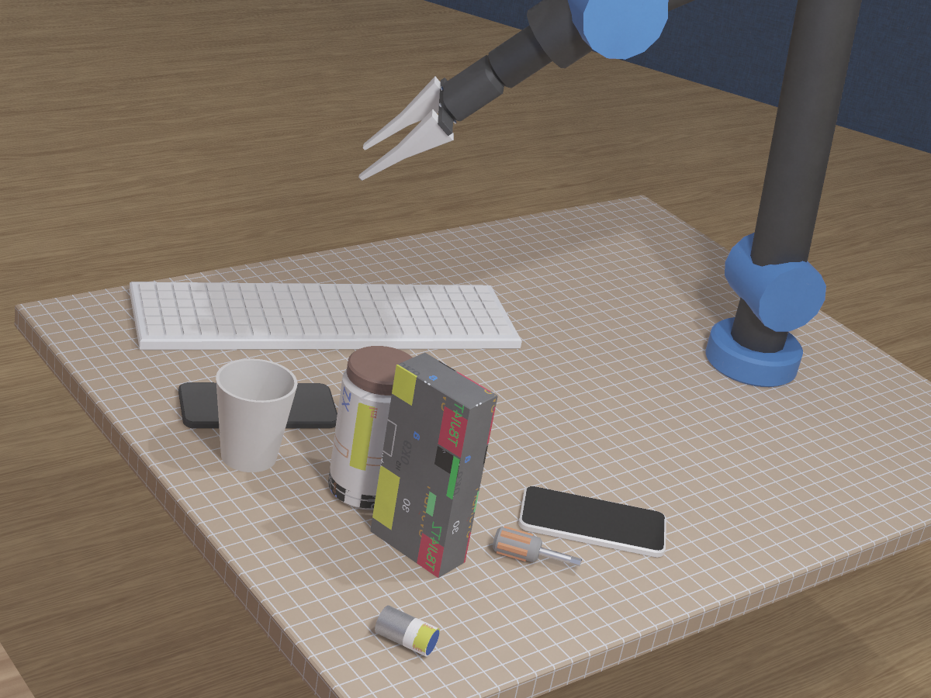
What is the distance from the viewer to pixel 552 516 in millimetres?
1544

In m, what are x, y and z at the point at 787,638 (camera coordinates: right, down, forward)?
(0.498, 0.448, 2.447)

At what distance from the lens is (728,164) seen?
4092mm

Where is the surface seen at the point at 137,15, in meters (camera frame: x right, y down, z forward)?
(-0.903, -0.918, 4.357)

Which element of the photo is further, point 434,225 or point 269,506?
point 434,225

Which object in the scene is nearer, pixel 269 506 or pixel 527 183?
pixel 269 506

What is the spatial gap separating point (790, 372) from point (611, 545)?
0.43 metres

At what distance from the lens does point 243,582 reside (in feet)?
4.60

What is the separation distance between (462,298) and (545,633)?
575 mm

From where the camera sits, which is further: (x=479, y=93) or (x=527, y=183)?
(x=527, y=183)

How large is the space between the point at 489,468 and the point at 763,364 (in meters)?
0.40

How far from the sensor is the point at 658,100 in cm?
442.3

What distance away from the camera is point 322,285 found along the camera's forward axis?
1855 mm

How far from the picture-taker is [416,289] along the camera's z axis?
6.177 ft

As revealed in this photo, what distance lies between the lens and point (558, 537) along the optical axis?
1.53 meters

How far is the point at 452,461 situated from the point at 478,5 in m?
3.59

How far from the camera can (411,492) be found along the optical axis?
1435 millimetres
